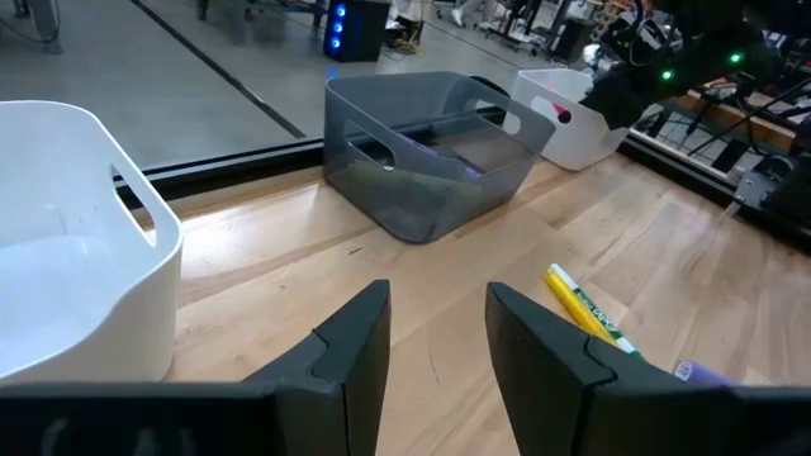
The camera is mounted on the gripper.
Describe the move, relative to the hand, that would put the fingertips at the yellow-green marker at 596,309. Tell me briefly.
You'd move 5.1 inches to the right, 4.1 inches down and 6.8 inches forward.
